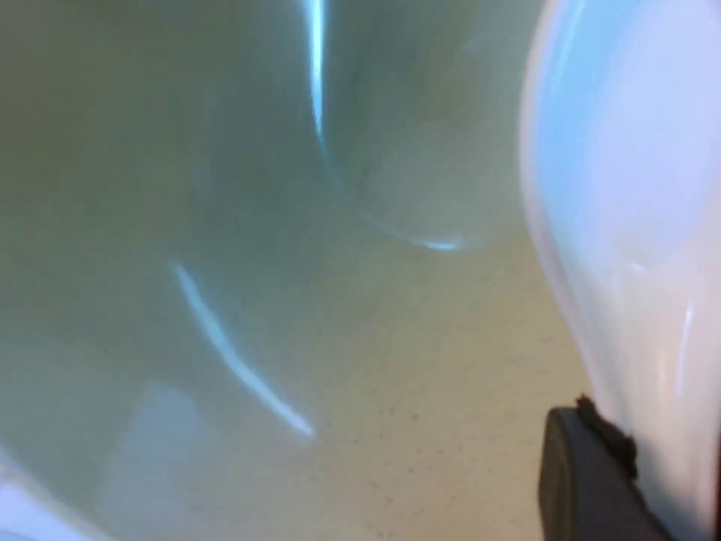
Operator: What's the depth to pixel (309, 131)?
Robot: Depth: 189 millimeters.
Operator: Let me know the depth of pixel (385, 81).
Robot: Estimated at 182 millimeters.
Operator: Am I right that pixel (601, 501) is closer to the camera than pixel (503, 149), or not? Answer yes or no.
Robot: Yes.
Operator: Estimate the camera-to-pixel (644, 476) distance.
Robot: I'd estimate 97 millimeters.
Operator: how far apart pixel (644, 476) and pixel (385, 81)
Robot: Just about 122 millimeters.
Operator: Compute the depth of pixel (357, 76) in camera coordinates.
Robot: That's 180 millimeters.
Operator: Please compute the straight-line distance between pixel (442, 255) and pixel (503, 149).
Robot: ~35 millimeters
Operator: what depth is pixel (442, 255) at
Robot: 203 millimeters, roughly.
